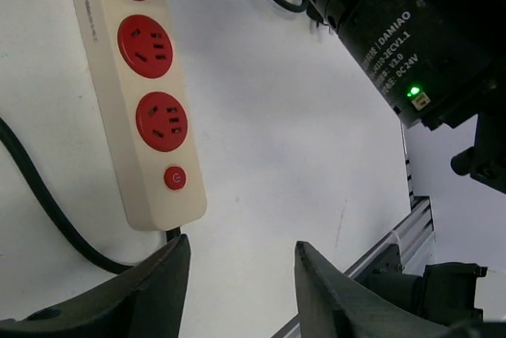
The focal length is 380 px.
Q: Viewing the camera frame through a mirror by mistake, on which side of the gripper would the cream power strip seem to be, left or right?
A: Right
Q: Suppose two copies of the cream power strip slid sideways at the same speed in opposite directions. Which way, left or right, is the one that exits the photo last going?
A: Right
